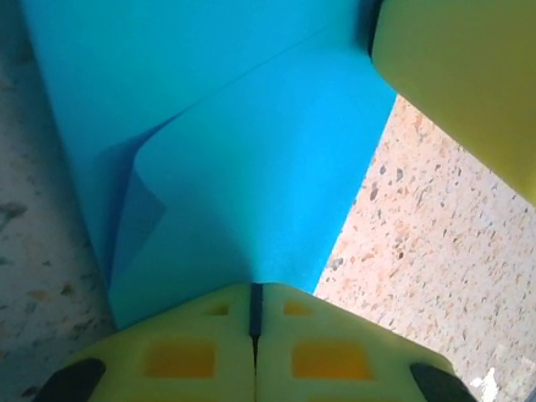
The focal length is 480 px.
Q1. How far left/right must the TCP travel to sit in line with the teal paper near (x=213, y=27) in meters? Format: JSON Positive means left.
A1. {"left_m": 0.006}

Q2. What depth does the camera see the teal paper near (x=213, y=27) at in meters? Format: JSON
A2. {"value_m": 0.069}

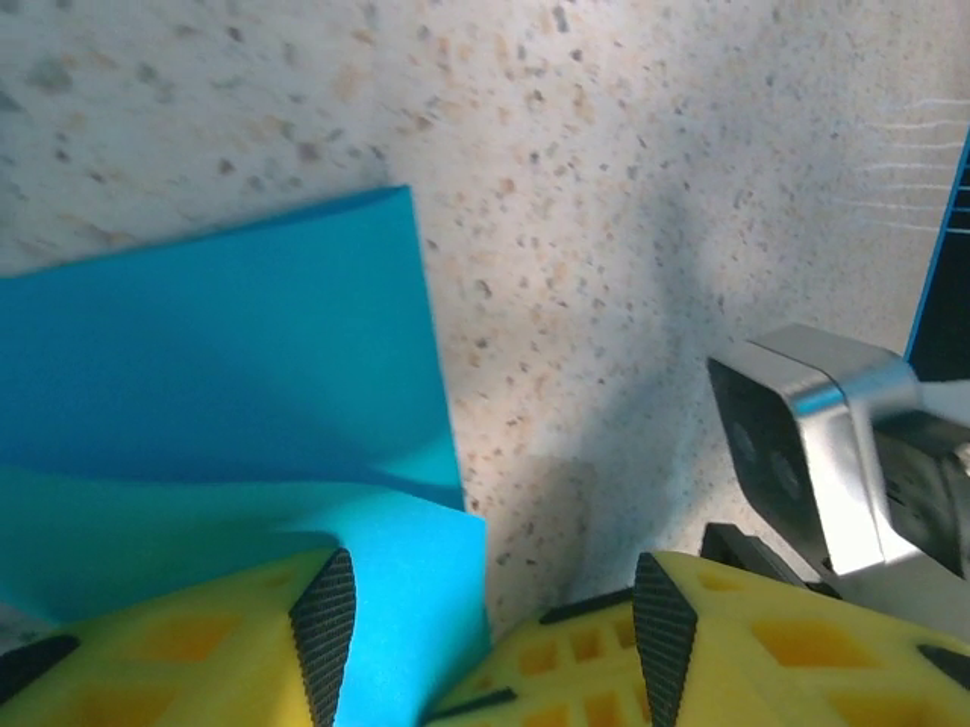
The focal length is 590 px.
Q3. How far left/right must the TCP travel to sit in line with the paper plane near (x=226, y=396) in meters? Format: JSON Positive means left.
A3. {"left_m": 0.036}

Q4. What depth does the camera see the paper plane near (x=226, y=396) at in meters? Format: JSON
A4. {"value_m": 0.078}

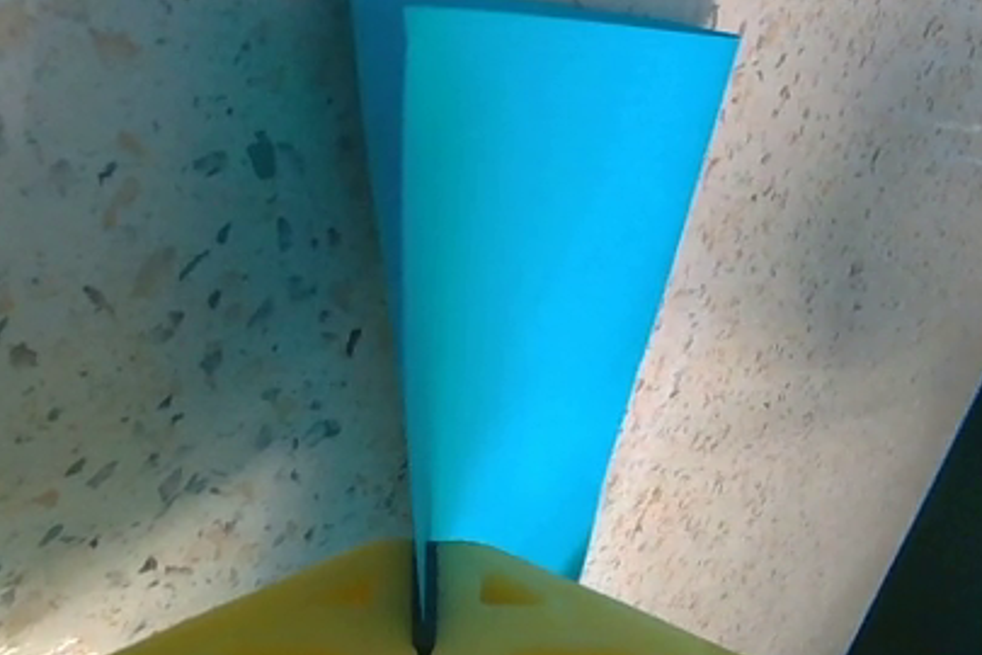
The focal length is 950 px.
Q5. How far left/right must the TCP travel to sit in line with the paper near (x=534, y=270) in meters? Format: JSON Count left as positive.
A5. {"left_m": -0.013}

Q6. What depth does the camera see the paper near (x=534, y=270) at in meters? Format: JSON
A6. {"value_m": 0.119}

